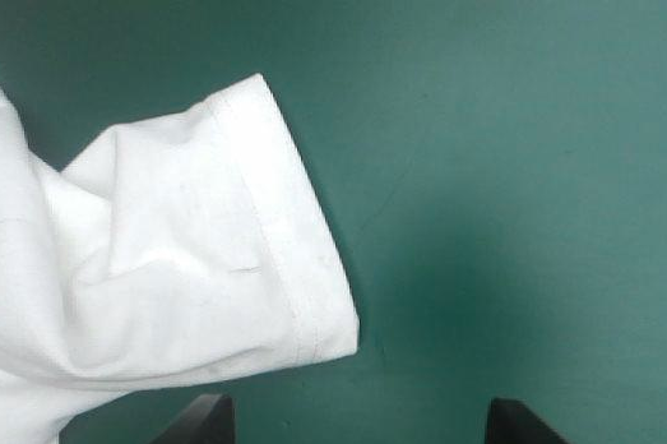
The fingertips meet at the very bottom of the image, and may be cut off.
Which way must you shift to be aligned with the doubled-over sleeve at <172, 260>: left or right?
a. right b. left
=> b
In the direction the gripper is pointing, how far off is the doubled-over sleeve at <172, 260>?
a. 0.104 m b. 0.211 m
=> a
